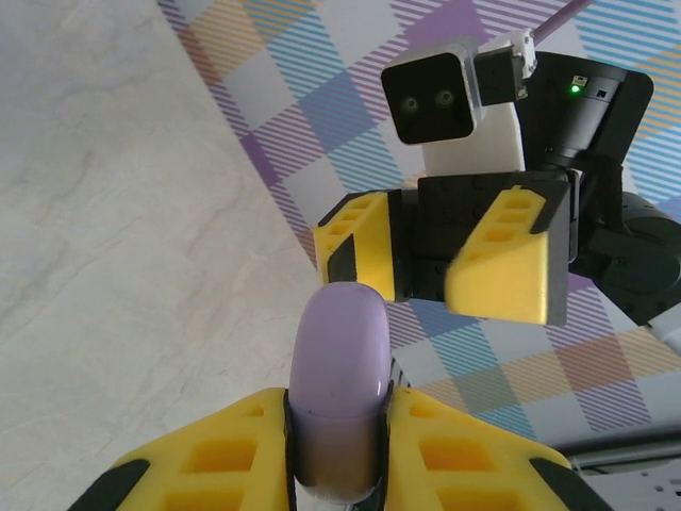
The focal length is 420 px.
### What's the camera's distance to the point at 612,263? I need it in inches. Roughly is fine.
Close to 10in.

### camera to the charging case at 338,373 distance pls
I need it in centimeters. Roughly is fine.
Roughly 8cm from the viewpoint.

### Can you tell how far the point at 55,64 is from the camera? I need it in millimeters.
About 371mm.

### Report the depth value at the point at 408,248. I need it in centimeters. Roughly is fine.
Depth: 23cm.

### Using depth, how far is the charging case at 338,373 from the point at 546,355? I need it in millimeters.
Roughly 696mm.

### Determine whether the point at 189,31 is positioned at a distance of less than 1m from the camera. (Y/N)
Y

